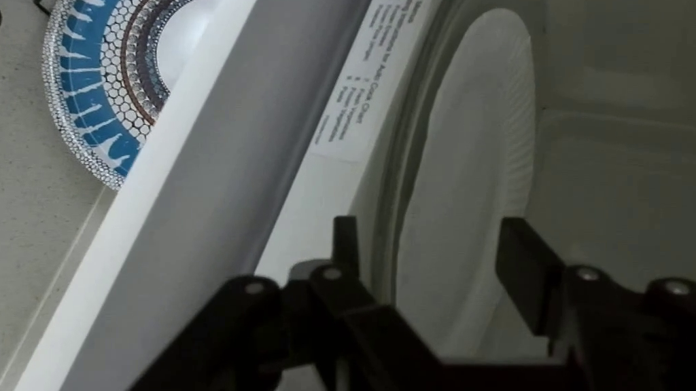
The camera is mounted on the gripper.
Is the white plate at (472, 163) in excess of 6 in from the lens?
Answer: Yes.
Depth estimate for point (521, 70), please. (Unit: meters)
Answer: 0.303 m.
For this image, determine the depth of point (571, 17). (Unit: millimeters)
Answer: 381 mm.
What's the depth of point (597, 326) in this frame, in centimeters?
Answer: 9.8 cm.
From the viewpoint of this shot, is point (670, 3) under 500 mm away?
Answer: Yes.
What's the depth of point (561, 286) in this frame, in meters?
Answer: 0.126 m.
